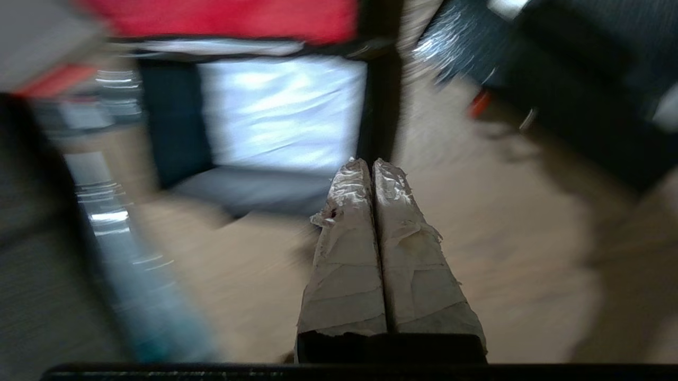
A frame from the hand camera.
(1) Distance of the surface at (605, 52) from the lens, in centimetres?
Solution: 29.6cm.
(2) What's the camera depth reading for the surface at (639, 59), in centimetres?
Solution: 29.1cm.
(3) how far away is the surface at (605, 52) from the surface at (651, 62)
I need it in centimetres.
Solution: 3.6cm.
(4) Range to the surface at (400, 155), in centimetres?
Solution: 52.9cm.
(5) So how far away from us is the surface at (135, 46) in this picture, in centimetres?
Solution: 41.6cm.
(6) Please report the distance between the lens and the surface at (634, 78). I need it in centimetres.
Solution: 29.6cm.
(7) Distance from camera: which is greater, the surface at (651, 62) or the surface at (531, 359)?
Solution: The surface at (531, 359).
